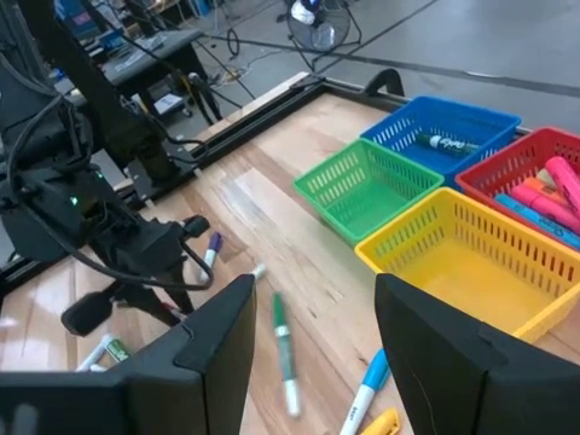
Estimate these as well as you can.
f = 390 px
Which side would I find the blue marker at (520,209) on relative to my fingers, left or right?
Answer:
Right.
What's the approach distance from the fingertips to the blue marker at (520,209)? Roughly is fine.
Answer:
26 centimeters.
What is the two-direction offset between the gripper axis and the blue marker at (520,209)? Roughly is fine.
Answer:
Right: 22 centimeters and down: 7 centimeters.
